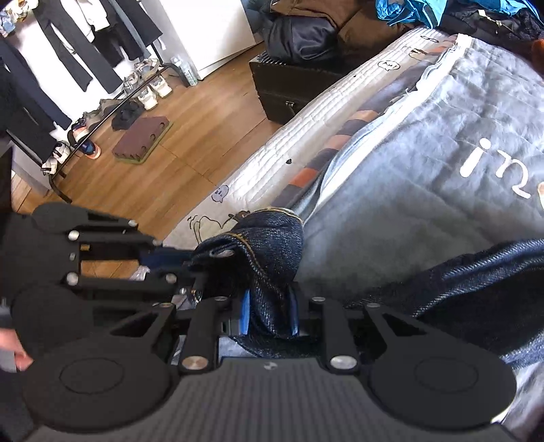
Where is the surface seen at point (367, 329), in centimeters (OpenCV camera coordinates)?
(3.3, 3.4, 7.6)

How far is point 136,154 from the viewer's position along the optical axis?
3.312ft

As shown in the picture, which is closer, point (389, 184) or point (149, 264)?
point (149, 264)

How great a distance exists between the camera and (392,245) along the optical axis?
158mm

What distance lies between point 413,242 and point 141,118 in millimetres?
1437

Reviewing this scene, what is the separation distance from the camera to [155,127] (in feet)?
3.507

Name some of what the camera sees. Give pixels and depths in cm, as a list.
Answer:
- grey-blue duvet (424, 190): 16.9 cm
- clothes rail (108, 114): 111.1 cm
- white quilted mattress cover (306, 129): 26.2 cm
- brown mat (141, 139): 105.8 cm

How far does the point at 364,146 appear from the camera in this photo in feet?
0.635

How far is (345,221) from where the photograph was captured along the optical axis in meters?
0.175

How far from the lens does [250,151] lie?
0.875m

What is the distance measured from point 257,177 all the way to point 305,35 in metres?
0.539

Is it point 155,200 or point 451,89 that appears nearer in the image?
point 451,89

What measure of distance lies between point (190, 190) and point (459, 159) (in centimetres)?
83.4

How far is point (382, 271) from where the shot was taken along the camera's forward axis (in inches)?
6.02

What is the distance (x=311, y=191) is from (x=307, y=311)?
114 millimetres

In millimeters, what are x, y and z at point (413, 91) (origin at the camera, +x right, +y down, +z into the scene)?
(157, -151, 214)

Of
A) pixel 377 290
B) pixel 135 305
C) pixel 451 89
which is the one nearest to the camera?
pixel 135 305

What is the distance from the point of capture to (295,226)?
0.449ft
